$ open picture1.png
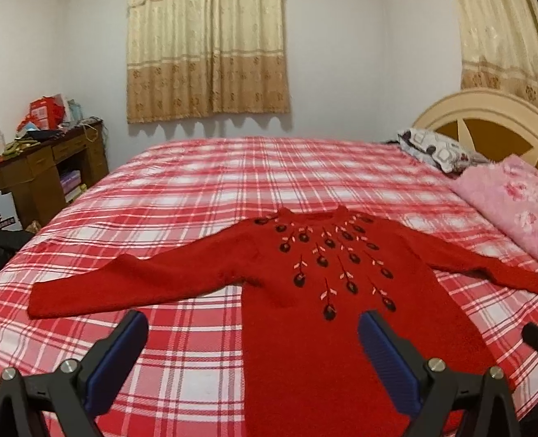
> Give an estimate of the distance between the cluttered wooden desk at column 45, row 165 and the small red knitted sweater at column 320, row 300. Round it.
They're about 197 cm apart.
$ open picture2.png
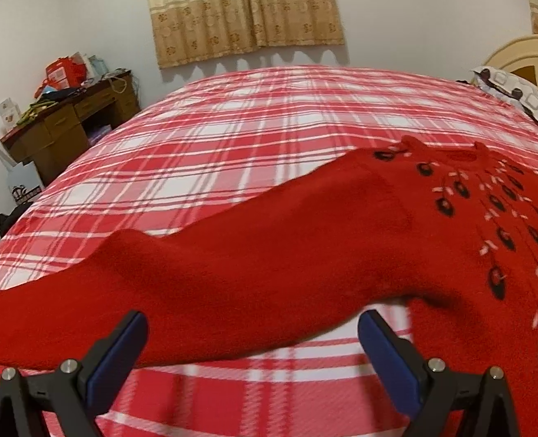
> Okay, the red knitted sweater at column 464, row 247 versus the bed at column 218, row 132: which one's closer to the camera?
The red knitted sweater, I think.
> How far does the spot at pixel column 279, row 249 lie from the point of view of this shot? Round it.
Around 19 cm.
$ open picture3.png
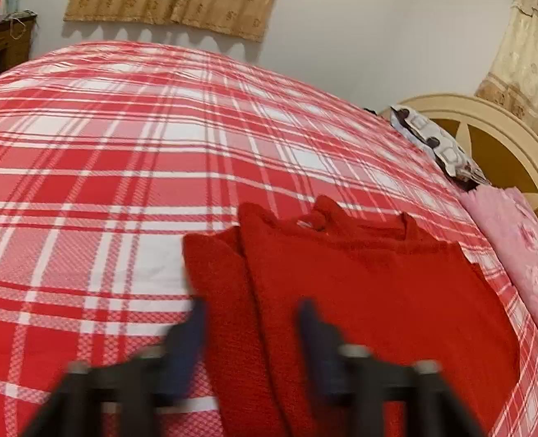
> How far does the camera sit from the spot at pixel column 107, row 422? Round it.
It's roughly 6 cm from the lens.
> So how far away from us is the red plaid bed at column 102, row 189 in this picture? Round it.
16 cm or so.
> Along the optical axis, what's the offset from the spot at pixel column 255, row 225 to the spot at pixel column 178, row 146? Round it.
About 8 cm further away.
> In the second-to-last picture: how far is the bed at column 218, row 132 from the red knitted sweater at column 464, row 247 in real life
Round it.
About 39 cm, straight-line.
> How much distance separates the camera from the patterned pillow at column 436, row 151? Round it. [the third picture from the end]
The patterned pillow at column 436, row 151 sits about 108 cm away.
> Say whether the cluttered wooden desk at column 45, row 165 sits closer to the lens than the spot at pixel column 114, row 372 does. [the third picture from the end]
No.
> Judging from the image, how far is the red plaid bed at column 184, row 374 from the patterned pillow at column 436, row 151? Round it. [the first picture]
141 cm or so.
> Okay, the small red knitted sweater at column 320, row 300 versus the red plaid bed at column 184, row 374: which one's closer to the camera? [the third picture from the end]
Should be the red plaid bed.
